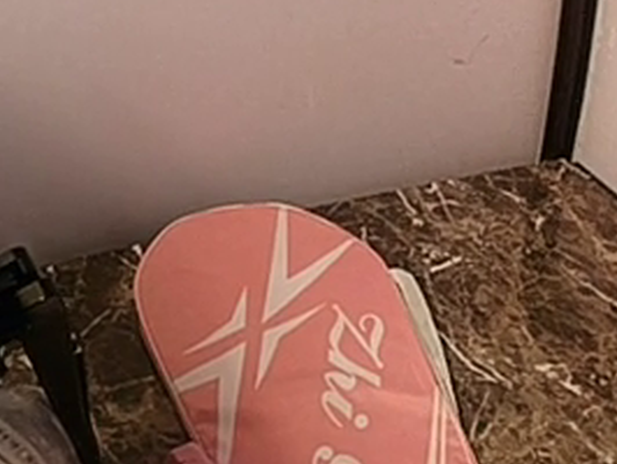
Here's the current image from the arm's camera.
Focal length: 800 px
In this picture, how far from the camera is the spot at [10, 165] (cm)? Leave out the unit.
Answer: 70.5
I want to know how far the spot at [608, 177] is from the spot at [539, 168]. I need it in cm. Leave out the unit.
Answer: 8.8
Which one is more distant from the lens: the spot at [163, 302] or the spot at [539, 168]?
Answer: spot at [539, 168]
Guess how far the spot at [608, 177] is from the lens. I need it in cm. Leave out the unit.
Answer: 90.0
